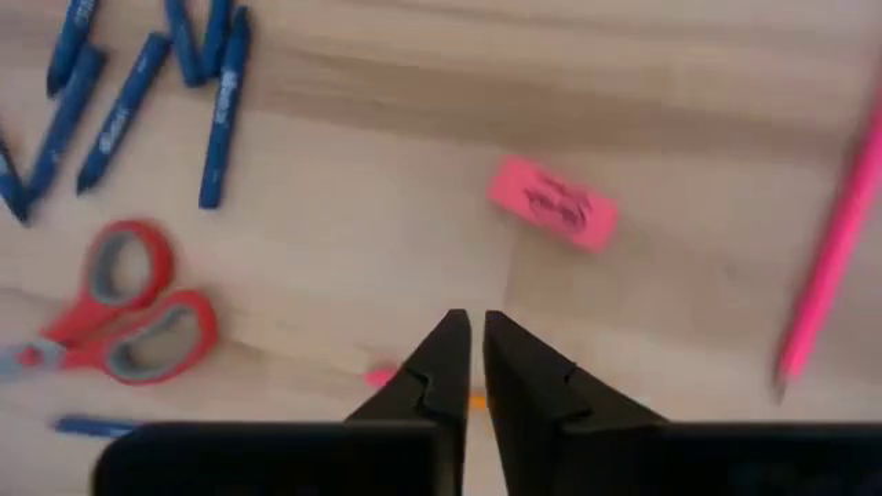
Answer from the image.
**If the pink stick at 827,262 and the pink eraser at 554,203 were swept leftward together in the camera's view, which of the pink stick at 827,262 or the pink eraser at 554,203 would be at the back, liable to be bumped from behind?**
The pink stick

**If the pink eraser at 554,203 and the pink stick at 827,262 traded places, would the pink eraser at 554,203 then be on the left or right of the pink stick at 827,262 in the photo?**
Right

